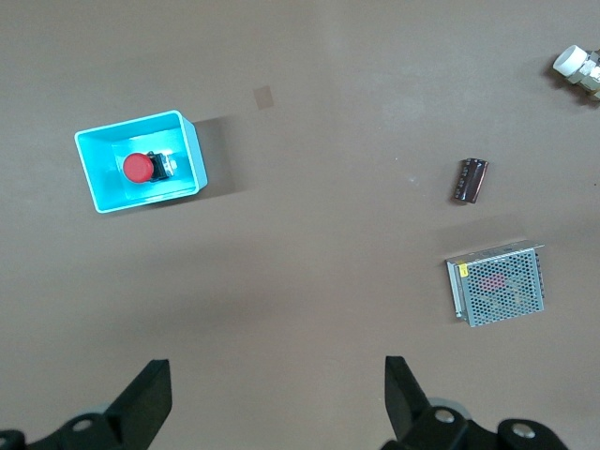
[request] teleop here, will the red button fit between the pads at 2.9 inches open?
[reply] yes
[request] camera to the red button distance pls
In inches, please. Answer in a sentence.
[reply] The red button appears at a camera distance of 18.2 inches.
